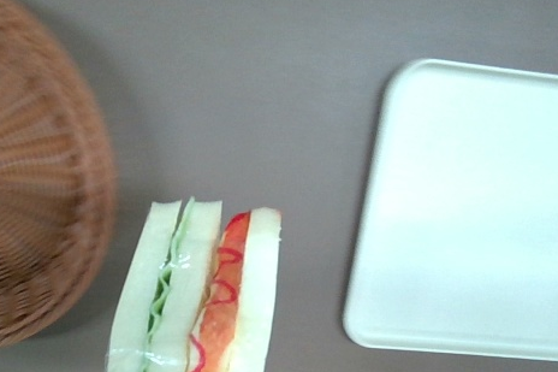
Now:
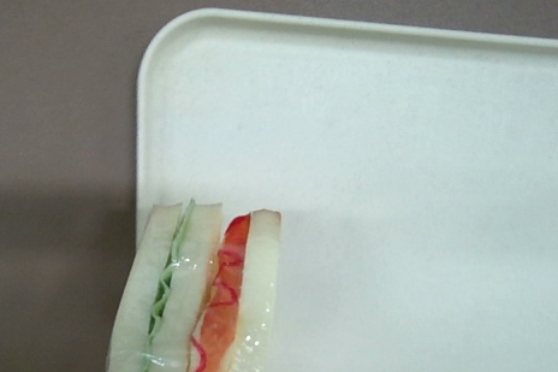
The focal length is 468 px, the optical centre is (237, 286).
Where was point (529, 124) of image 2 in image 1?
out of view
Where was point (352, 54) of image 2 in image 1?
[508, 84]
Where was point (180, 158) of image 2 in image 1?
[405, 138]
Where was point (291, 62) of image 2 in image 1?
[474, 87]
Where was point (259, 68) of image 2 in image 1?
[456, 89]
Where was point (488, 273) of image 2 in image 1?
out of view
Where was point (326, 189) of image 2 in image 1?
[481, 160]
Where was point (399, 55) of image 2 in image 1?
[534, 86]
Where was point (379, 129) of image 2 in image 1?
[516, 127]
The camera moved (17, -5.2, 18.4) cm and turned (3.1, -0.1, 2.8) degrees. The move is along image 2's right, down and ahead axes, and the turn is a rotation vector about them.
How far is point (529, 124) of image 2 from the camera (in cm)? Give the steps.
In image 1: out of view, so can't triangulate
Depth ≈ 23.7 cm
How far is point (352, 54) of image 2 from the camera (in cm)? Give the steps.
In image 1: (508, 84)
Lens distortion: small
Without the rotation = (508, 84) rotated by (-3.1, 0.1, -2.8) degrees = (494, 101)
Shift in x = 494 - 352 = 142 px
Pixels from centre = 494 - 237 = 257 px
Depth = (focal length * move right - pixels from centre * move ahead) / shift = (468 * 17 - 257 * 18.4) / 142 = (7956 - 4728.8) / 142 = 3227.2 / 142 = 22.7 cm
